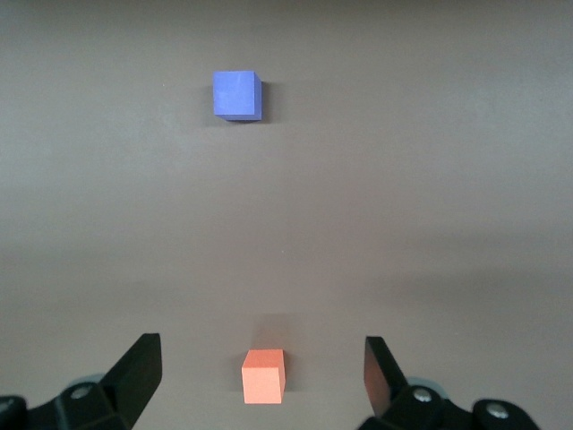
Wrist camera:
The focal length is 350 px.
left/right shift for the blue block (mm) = left 58
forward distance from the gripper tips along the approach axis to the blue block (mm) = 351
